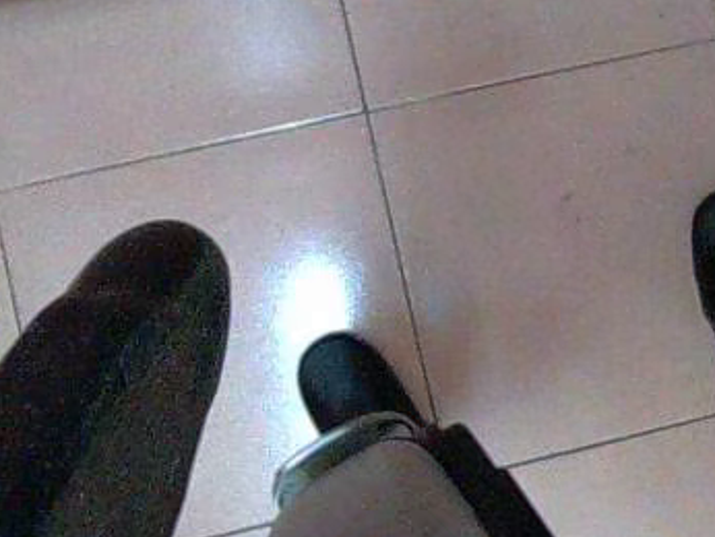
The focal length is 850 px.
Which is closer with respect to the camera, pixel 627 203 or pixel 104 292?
pixel 104 292

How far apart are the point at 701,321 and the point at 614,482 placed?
0.482 ft

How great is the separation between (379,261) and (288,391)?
0.12 metres

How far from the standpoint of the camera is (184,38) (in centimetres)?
64.0

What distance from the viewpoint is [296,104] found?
640mm

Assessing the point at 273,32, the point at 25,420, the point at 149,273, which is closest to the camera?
the point at 25,420

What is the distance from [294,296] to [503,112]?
22.0cm

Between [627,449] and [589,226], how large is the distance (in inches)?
7.13

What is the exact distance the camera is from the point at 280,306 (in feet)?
2.18

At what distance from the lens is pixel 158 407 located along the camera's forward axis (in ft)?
0.27

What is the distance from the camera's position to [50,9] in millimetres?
644

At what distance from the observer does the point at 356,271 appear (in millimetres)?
658

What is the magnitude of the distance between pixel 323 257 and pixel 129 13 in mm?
239

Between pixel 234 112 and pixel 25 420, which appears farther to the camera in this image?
pixel 234 112

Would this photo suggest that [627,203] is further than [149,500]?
Yes

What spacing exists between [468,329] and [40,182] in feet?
1.15

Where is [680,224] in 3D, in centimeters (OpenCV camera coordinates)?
(26.1, -3.6, 64.9)

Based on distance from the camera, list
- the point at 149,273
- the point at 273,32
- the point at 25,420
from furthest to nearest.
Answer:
the point at 273,32
the point at 149,273
the point at 25,420

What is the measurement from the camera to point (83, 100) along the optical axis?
25.51 inches

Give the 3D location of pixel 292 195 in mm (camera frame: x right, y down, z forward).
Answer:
(-50, -58, 655)

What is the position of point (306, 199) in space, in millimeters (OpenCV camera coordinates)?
(-39, -55, 655)

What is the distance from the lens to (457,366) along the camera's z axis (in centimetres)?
66.1

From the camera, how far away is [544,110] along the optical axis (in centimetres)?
64.6
